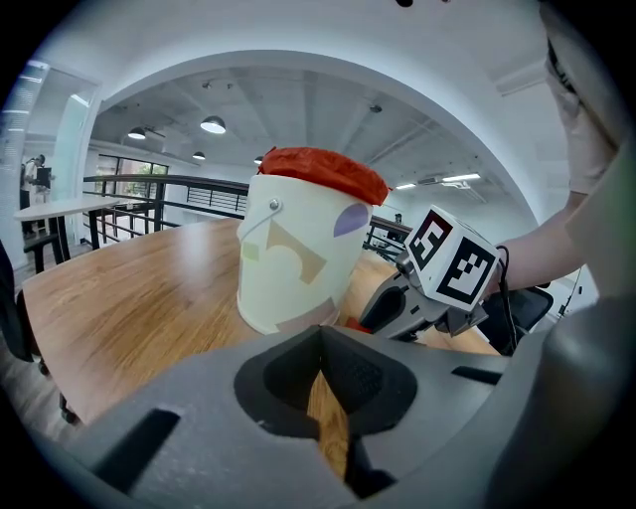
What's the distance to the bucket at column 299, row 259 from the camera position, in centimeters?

15.4

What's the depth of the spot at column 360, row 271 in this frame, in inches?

21.2

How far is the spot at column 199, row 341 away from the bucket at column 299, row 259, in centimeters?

15.7

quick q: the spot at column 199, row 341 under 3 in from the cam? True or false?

False

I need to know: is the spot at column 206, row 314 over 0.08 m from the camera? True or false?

True

